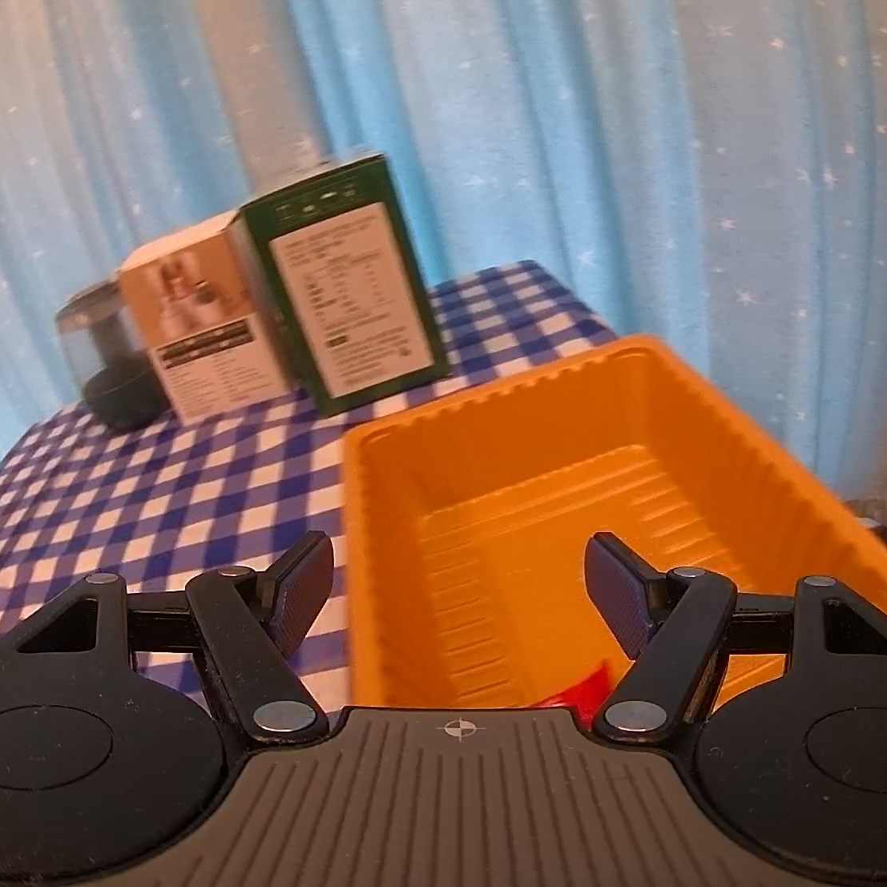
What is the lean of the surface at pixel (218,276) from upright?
roughly 2 deg

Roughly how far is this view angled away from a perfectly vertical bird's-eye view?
roughly 56 deg

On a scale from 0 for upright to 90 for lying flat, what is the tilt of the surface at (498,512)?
roughly 89 deg

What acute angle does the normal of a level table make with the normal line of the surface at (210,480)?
roughly 0 deg

